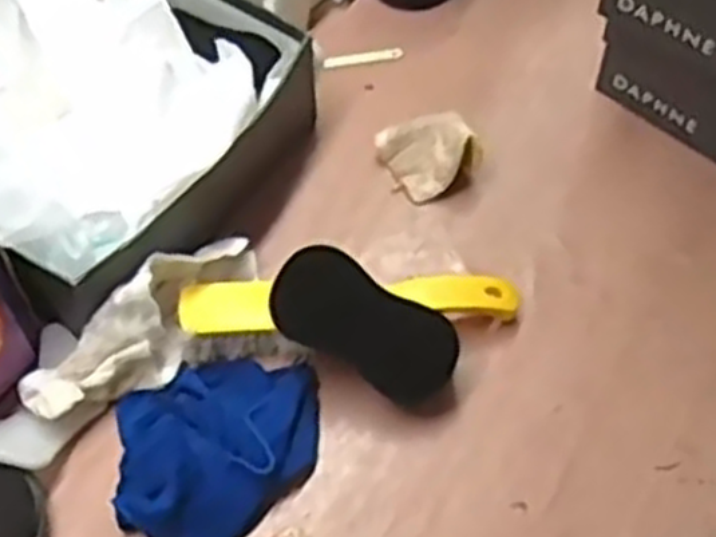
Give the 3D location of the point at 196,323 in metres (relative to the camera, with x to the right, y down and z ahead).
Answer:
(-0.107, 0.036, 0.704)

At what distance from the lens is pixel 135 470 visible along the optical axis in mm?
663

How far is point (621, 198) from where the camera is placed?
2.596 feet

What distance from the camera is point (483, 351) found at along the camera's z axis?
0.734 m

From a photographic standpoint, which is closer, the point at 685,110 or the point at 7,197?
the point at 7,197

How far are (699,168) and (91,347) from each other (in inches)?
18.03

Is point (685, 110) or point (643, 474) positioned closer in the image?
point (643, 474)

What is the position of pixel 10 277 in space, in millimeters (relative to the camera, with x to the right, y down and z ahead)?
(-217, 6, 659)

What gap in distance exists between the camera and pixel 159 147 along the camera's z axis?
69.6 cm

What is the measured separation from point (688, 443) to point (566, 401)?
0.265ft

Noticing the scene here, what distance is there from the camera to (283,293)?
0.672 metres

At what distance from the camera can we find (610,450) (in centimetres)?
70.2

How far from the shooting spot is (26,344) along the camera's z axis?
0.690m

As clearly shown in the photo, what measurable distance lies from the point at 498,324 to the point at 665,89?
211 millimetres

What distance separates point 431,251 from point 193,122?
19.5 cm

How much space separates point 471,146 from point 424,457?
8.89 inches

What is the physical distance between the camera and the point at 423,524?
669 millimetres

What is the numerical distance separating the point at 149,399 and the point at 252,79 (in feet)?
0.734

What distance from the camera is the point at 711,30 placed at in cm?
69.4

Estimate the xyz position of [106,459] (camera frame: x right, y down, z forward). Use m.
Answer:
(-0.165, 0.126, 0.693)
